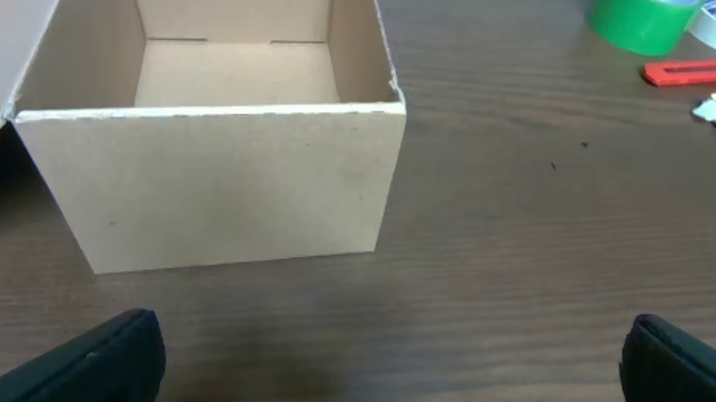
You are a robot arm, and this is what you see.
<question>Would panning the wrist camera slightly right bring the box located at (151,25) nearer the image centre?
A) no
B) yes</question>
<answer>A) no</answer>
<question>Which side of the photo is the green tape roll not on, left or right?
A) left
B) right</question>
<answer>A) left</answer>
<question>Say the green tape roll is blown rightward. Does it drift toward the middle or the edge of the image?
A) the middle
B) the edge</question>
<answer>B) the edge</answer>
